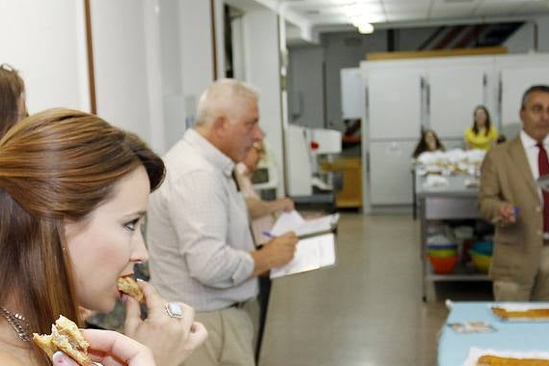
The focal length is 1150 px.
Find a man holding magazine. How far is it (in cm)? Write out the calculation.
Pixel: (535, 210)
Edge pixels: (533, 299), (537, 84)
Apparent span = √((537 − 533)² + (299 − 84)²) = 215 px
True span ≈ 89.9 cm
Distance = focal length × true span / apparent span = 1150 × 89.9 / 215 = 480.9 cm
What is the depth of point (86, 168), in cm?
196.0
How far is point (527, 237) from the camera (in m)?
4.77
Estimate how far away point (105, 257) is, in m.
1.99
